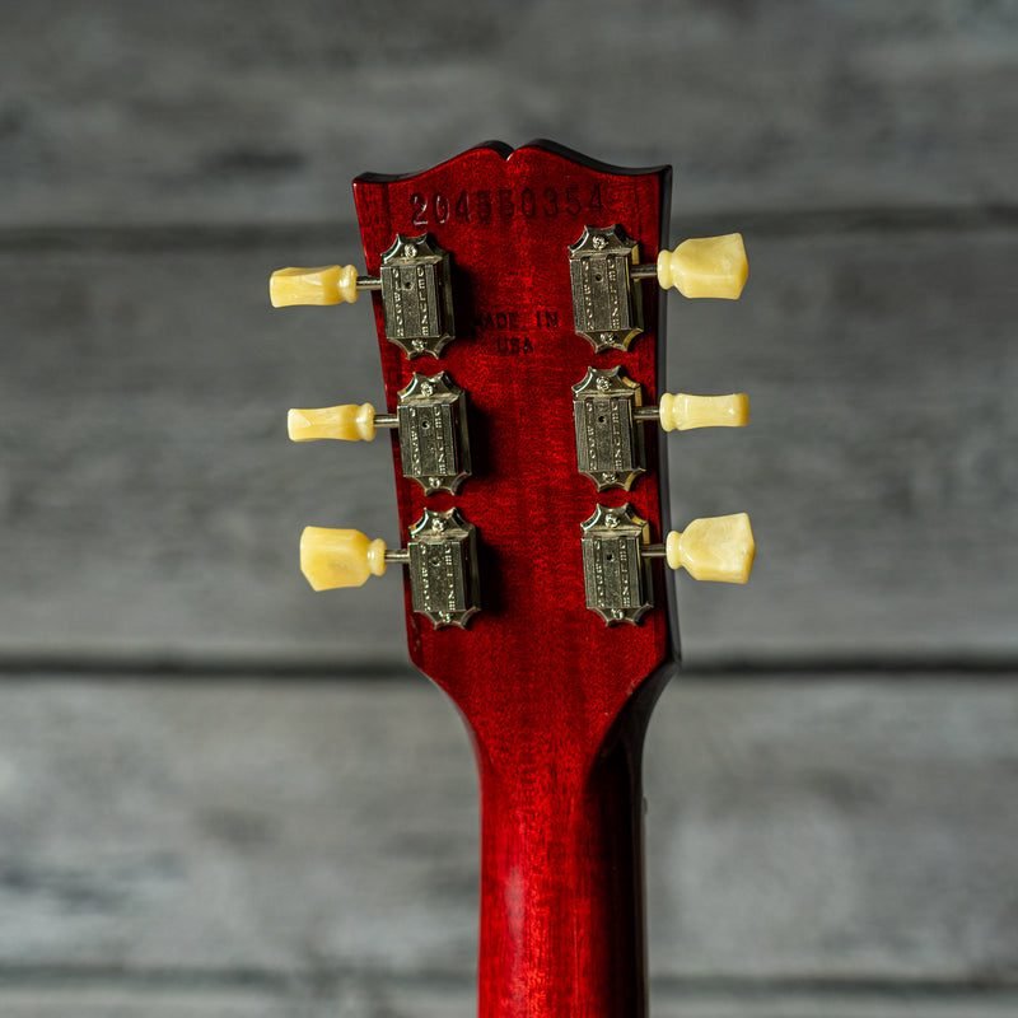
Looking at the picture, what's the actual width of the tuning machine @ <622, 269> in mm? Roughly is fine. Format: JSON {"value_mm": 29}
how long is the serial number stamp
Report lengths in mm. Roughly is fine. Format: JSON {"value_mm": 52}
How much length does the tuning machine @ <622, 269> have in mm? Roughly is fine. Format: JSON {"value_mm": 47}
